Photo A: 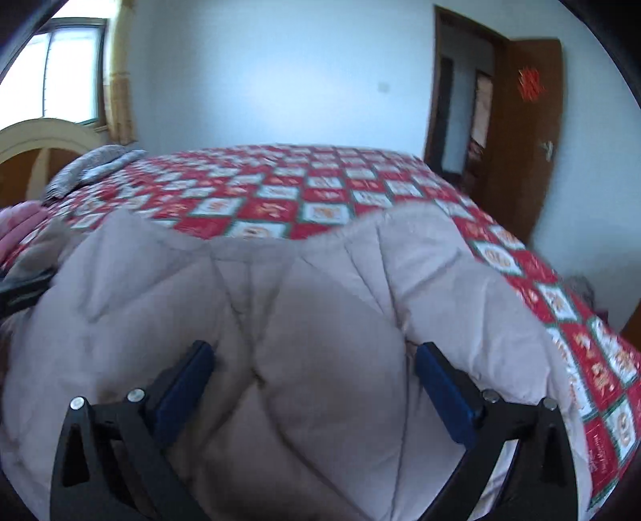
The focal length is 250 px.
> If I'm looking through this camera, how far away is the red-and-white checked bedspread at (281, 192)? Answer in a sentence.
It's 48 centimetres away.
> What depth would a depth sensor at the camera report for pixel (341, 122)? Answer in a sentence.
It's roughly 176 centimetres from the lens.
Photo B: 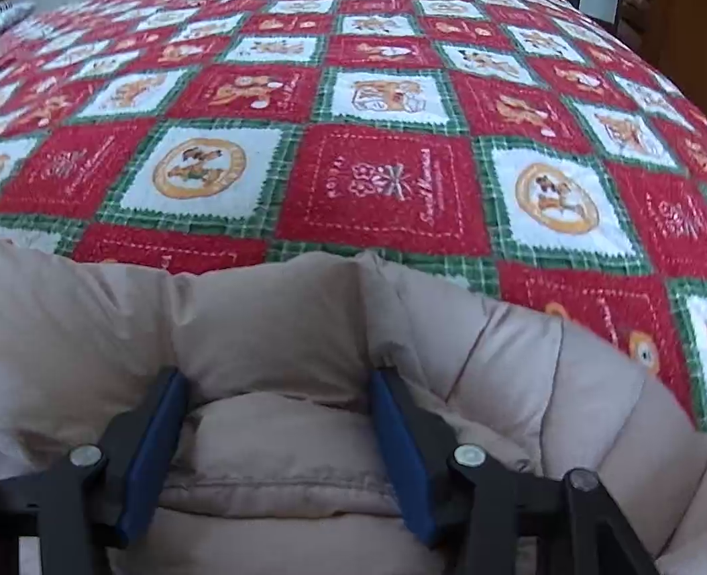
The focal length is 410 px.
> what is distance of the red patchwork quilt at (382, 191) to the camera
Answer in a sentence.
The red patchwork quilt at (382, 191) sits about 20 centimetres away.
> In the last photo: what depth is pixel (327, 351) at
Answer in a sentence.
It's about 11 centimetres away.
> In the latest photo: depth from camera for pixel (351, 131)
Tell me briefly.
Roughly 23 centimetres from the viewpoint.
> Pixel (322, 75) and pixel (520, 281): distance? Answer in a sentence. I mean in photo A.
It comes to 205 centimetres.
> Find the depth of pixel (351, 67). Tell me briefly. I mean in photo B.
Somewhere near 29 centimetres.
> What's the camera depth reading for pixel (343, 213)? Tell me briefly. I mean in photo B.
Somewhere near 18 centimetres.
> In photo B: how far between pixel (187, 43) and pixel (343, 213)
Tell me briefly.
About 32 centimetres apart.
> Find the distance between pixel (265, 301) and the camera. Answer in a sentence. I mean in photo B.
Pixel (265, 301) sits about 11 centimetres away.
